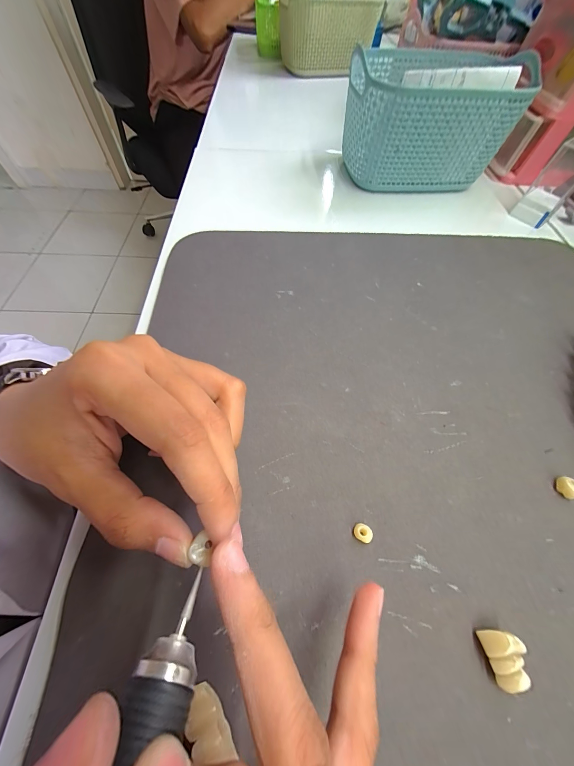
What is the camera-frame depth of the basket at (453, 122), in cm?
25.4
